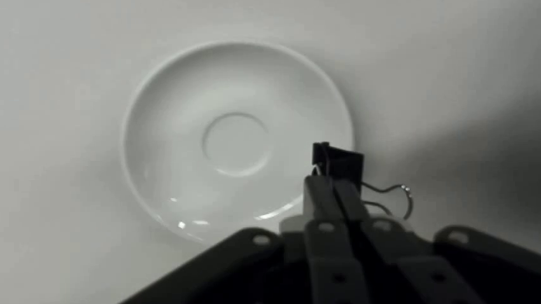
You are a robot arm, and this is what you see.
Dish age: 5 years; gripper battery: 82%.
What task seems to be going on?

The gripper seems to be handling a small black clip-like object at the edge of a dish.

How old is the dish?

5 years

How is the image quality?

Slightly blurry, almost colorless

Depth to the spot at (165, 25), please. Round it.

22 cm

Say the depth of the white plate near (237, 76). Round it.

23 cm

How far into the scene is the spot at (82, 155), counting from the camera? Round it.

25 cm

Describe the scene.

A pale round dish with a circular recess in its center sits on a light, plain surface. A dark gripper reaches in from the bottom, with a small black object with thin wire loops at its fingertips, by the dish's rim. A soft shadow falls across the surface on the right.

